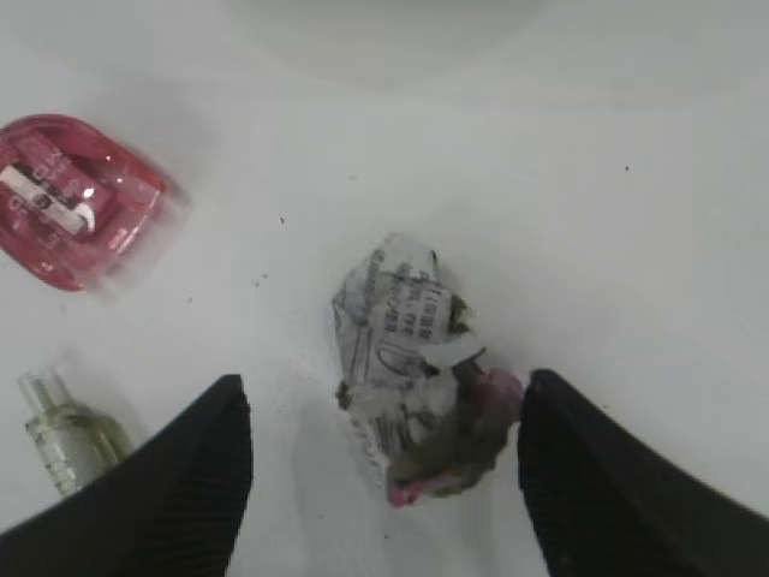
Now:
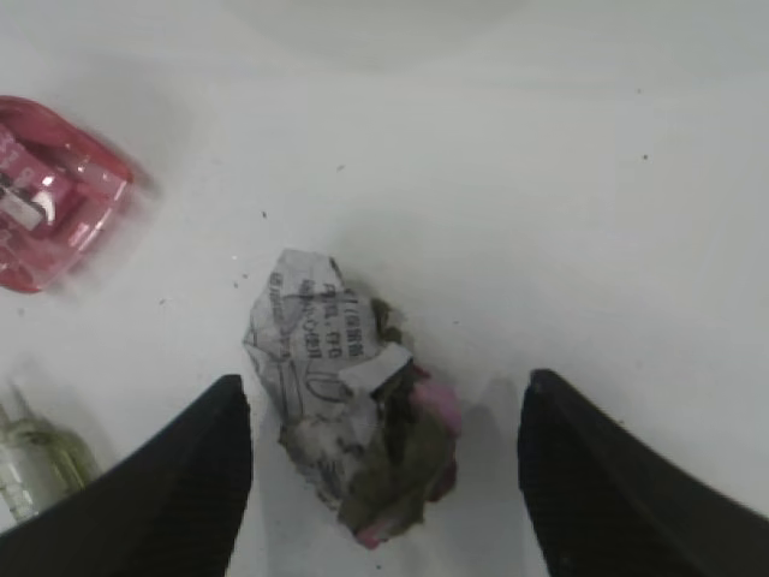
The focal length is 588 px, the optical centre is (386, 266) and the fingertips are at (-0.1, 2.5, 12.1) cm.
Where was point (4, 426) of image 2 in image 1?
[49, 409]
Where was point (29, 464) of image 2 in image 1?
[72, 444]
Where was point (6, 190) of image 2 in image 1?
[53, 199]
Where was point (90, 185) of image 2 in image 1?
[128, 194]
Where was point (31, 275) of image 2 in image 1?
[73, 275]
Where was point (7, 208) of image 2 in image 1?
[54, 216]
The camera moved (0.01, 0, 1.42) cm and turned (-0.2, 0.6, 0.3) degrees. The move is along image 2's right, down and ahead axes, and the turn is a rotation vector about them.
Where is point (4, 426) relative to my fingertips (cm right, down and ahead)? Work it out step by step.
Match in image 1: (49, 409)
Lens distortion: small
Without the rotation = (49, 409) rotated by (0.2, -0.6, -0.3) degrees = (42, 409)
Disparity in x = 42 − 4 = 38 px
Pixels from centre = 42 − 386 = -344 px
Depth = (focal length × move right − pixels from centre × move ahead) / disparity = (588 × 0.01 − (-344) × 1.42) / 38 = (5.88 − (-488.48)) / 38 = 494.36 / 38 = 13.0 cm
Right of the camera = (x − centre x) × depth / focal length = (4 − 386) × 13.0 / 588 = -8.4 cm
Down from the camera = (y − centre y) × depth / focal length = (426 − 266) × 13.0 / 588 = 3.5 cm
Offset = (right, down, depth) − fingertips = (-8.4, 3.5, 13.0) − (-0.1, 2.5, 12.1) = (-8.3, 1.0, 0.9) cm
Between the fingers? no
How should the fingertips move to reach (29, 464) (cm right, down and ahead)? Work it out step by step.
Match in image 1: (72, 444)
Lens distortion: small
Without the rotation = (72, 444) rotated by (0.2, -0.6, -0.3) degrees = (65, 444)
Disparity in x = 65 − 29 = 36 px
Pixels from centre = 65 − 386 = -321 px
Depth = (focal length × move right − pixels from centre × move ahead) / disparity = (588 × 0.01 − (-321) × 1.42) / 36 = (5.88 − (-455.82)) / 36 = 461.7 / 36 = 12.8 cm
Right of the camera = (x − centre x) × depth / focal length = (29 − 386) × 12.8 / 588 = -7.8 cm
Down from the camera = (y − centre y) × depth / focal length = (464 − 266) × 12.8 / 588 = 4.3 cm
Offset = (right, down, depth) − fingertips = (-7.8, 4.3, 12.8) − (-0.1, 2.5, 12.1) = (-7.7, 1.8, 0.7) cm
Between the fingers? no
